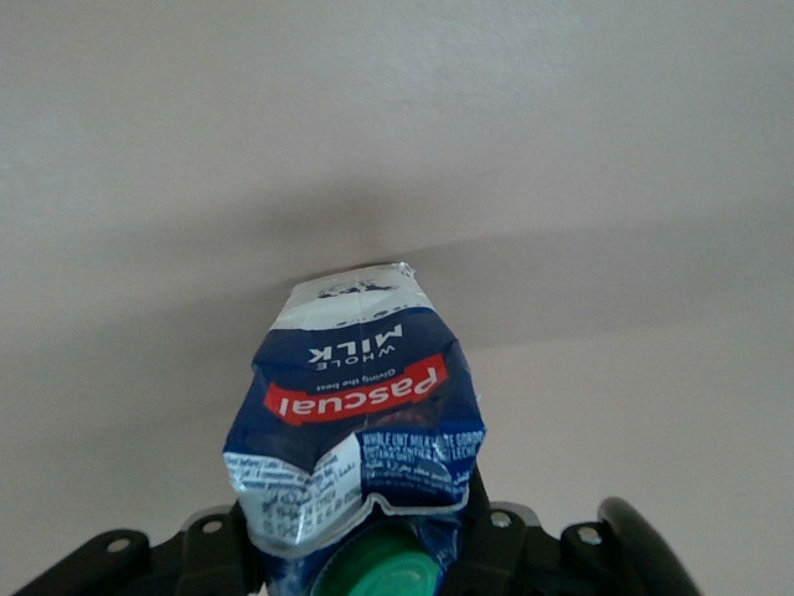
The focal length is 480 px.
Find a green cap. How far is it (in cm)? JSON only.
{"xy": [385, 561], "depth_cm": 10.8}
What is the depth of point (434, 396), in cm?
12.5
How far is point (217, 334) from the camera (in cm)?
29.9
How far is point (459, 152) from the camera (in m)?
0.277
